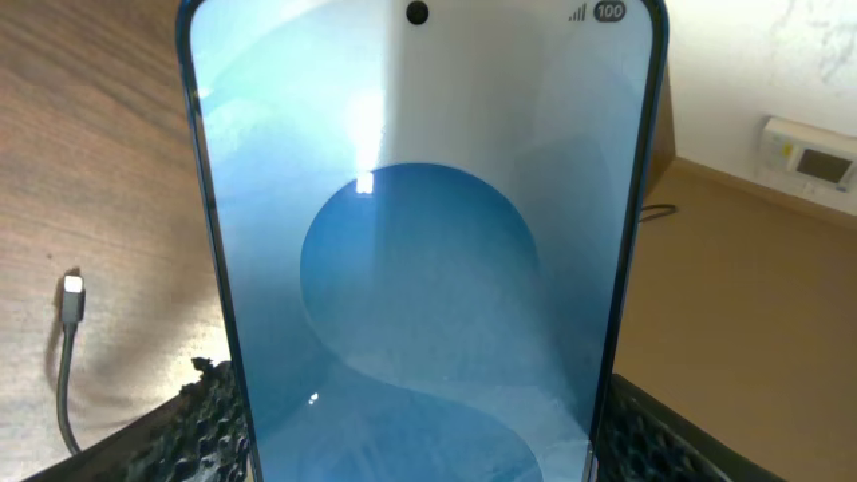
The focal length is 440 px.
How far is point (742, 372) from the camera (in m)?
0.70
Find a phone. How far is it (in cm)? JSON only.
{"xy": [423, 129], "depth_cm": 7.1}
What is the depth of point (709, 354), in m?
0.74
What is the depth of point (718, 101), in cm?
64.9
